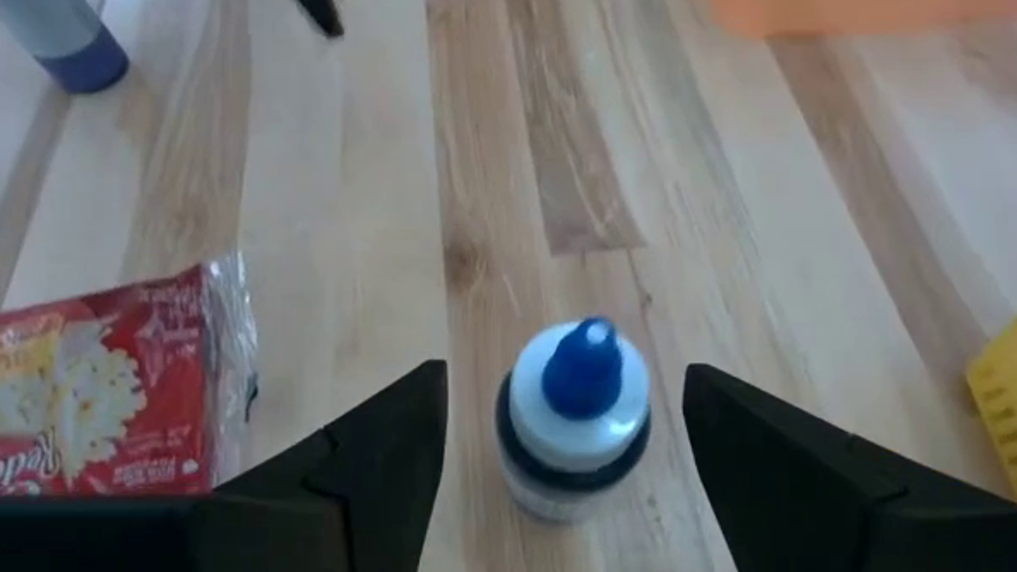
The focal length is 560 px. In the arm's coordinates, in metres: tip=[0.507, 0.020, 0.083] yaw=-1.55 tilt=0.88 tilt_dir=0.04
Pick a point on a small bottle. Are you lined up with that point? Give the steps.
Small bottle: pixel (574, 423)
Where the gripper would land if it went straight down: (569, 386)
Error right in the image ~ 0.001 m
Error up in the image ~ -0.009 m
Image right, in the arm's axes = (cos(yaw), sin(yaw)) = (cos(-1.55), sin(-1.55)) = (0.021, -1.000)
Image up, in the arm's axes = (-sin(yaw), cos(yaw)) = (1.000, 0.021)
Move = error right * image right + error up * image up = 0.001 * (0.021, -1.000) + (-0.009) * (1.000, 0.021) = (-0.009, -0.001) m
New position = tip + move = (0.507, 0.020) + (-0.009, -0.001) = (0.498, 0.019) m
Distance to move = sqrt((-0.009)**2 + (-0.001)**2) = 0.009 m
Lined up (within 0.02 m)? 0.009 < 0.02, so yes
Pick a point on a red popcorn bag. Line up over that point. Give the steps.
Red popcorn bag: pixel (113, 372)
Where the gripper would land if it went straight down: (569, 386)
Error right in the image ~ -0.152 m
Error up in the image ~ 0.031 m
Image right, in the arm's axes = (cos(yaw), sin(yaw)) = (cos(-1.55), sin(-1.55)) = (0.021, -1.000)
Image up, in the arm's axes = (-sin(yaw), cos(yaw)) = (1.000, 0.021)
Move = error right * image right + error up * image up = -0.152 * (0.021, -1.000) + 0.031 * (1.000, 0.021) = (0.028, 0.153) m
New position = tip + move = (0.507, 0.020) + (0.028, 0.153) = (0.535, 0.173) m
Distance to move = sqrt(0.028**2 + 0.153**2) = 0.156 m
Lined up before moving (within 0.02 m)? 0.156 >= 0.02, so no
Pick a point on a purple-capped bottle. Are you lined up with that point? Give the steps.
Purple-capped bottle: pixel (41, 7)
Where the gripper would land if it went straight down: (569, 386)
Error right in the image ~ -0.221 m
Error up in the image ~ 0.189 m
Image right, in the arm's axes = (cos(yaw), sin(yaw)) = (cos(-1.55), sin(-1.55)) = (0.021, -1.000)
Image up, in the arm's axes = (-sin(yaw), cos(yaw)) = (1.000, 0.021)
Move = error right * image right + error up * image up = -0.221 * (0.021, -1.000) + 0.189 * (1.000, 0.021) = (0.184, 0.225) m
New position = tip + move = (0.507, 0.020) + (0.184, 0.225) = (0.691, 0.245) m
Distance to move = sqrt(0.184**2 + 0.225**2) = 0.291 m
Lined up (within 0.02 m)? 0.291 >= 0.02, so no
